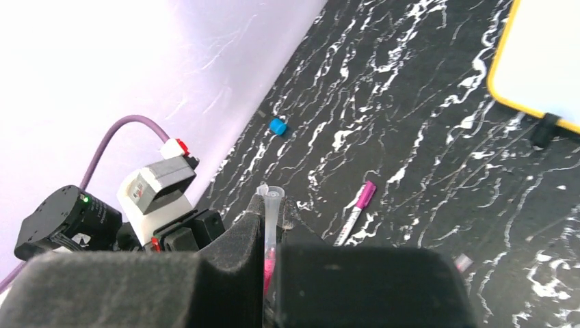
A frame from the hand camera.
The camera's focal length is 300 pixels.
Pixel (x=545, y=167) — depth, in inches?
about 12.2 inches

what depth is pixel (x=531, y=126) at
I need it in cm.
about 33.2 centimeters

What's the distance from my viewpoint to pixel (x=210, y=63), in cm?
about 61.4 centimeters

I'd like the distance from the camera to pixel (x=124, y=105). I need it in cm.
about 55.9 centimeters

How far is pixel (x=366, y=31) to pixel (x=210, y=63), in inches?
about 12.5 inches

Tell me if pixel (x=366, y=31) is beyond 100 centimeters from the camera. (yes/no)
no

